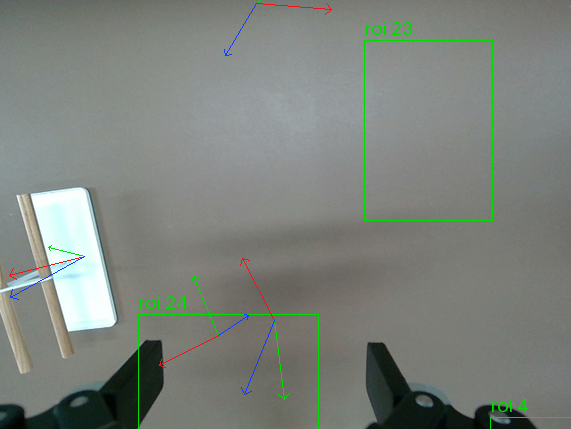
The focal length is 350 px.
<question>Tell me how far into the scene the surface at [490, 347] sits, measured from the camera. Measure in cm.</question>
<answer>approx. 58.8cm</answer>
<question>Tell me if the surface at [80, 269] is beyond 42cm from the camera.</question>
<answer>yes</answer>
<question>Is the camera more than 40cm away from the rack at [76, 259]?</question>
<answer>yes</answer>
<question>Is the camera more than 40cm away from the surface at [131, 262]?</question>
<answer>yes</answer>
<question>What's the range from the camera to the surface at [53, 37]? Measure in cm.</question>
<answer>approx. 52.5cm</answer>
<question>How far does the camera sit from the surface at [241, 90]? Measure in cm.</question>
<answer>approx. 53.1cm</answer>
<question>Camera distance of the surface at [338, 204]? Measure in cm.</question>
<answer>approx. 55.5cm</answer>
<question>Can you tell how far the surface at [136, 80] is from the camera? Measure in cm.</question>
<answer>approx. 53.2cm</answer>
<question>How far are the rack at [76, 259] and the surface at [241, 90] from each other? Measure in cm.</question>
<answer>approx. 39.3cm</answer>
